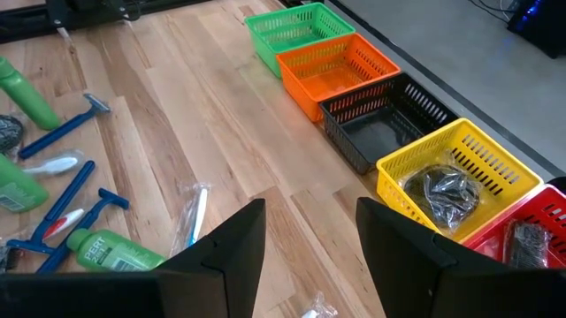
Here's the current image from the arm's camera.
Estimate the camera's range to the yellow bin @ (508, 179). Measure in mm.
336
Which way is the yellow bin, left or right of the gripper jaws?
right
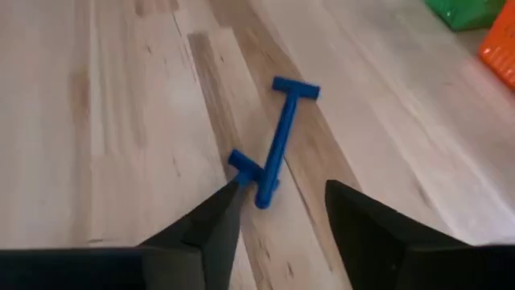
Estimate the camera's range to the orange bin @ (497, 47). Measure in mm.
234
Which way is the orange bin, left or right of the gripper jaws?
right
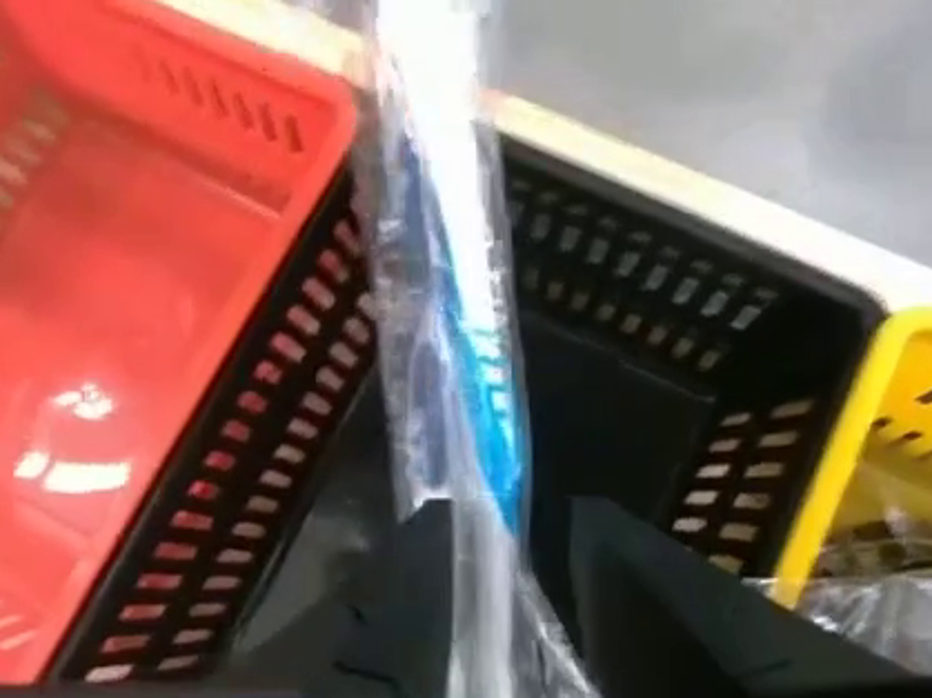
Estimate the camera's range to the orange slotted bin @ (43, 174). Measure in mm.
204
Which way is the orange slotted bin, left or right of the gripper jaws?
left
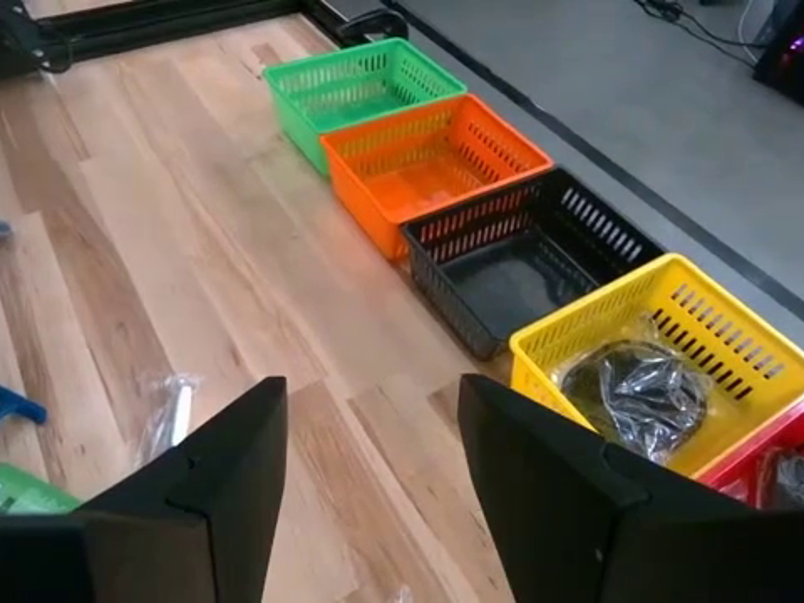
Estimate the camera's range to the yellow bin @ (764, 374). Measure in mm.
333
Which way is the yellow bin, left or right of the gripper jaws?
right
